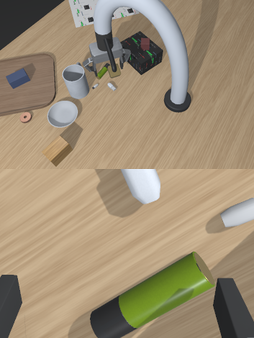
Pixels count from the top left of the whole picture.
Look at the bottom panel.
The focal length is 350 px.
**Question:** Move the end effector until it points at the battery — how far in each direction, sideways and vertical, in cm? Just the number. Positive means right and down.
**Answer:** [1.7, 1.9]

